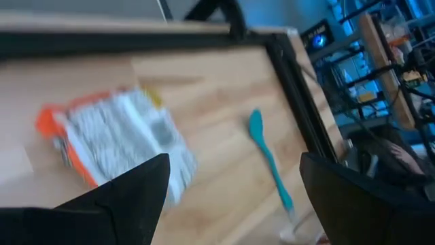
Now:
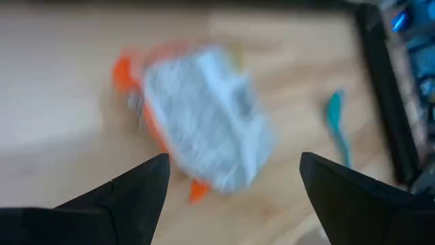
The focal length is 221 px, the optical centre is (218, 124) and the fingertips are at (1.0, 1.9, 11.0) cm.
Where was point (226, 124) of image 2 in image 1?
[149, 152]
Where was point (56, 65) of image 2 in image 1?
out of view
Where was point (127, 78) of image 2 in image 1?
[51, 126]
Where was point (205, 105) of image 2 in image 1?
[127, 140]
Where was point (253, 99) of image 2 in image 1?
[173, 128]
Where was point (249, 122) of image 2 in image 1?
[171, 149]
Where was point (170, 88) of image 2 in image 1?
[93, 129]
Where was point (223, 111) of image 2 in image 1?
[145, 143]
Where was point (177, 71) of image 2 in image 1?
[97, 115]
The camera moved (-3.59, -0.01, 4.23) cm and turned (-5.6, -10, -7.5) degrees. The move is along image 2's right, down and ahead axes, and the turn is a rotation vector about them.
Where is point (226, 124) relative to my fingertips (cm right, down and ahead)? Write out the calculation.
Same point in image 1: (149, 152)
Lens distortion: small
With the camera's turn undone = (149, 152) rotated by (5.6, 10, 7.5) degrees = (188, 123)
Disparity in x = 188 - 226 = -38 px
Pixels from centre = 188 - 218 = -30 px
Depth = (focal length * move right - pixels from centre * move ahead) / disparity = (221 * (-3.59) - (-30) * 4.23) / (-38) = (-793.39 - (-126.9)) / (-38) = -666.49 / (-38) = 17.5 cm
Right of the camera = (x - centre x) * depth / focal length = (226 - 218) * 17.5 / 221 = 0.6 cm
Down from the camera = (y - centre y) * depth / focal length = (124 - 124) * 17.5 / 221 = 0.0 cm
Offset = (right, down, depth) - fingertips = (0.6, 0.0, 17.5) - (1.0, 1.9, 11.0) = (-0.4, -1.9, 6.5) cm
Is that point where the fingertips would close? no
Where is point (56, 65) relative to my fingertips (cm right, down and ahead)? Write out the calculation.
Same point in image 1: out of view, so can't triangulate
Depth: about 14.9 cm
Right of the camera: about -11.1 cm
Down from the camera: about -4.0 cm
Offset = (right, down, depth) - fingertips = (-11.1, -4.0, 14.9) - (1.0, 1.9, 11.0) = (-12.1, -5.9, 3.9) cm
Is that point where the fingertips would close? no
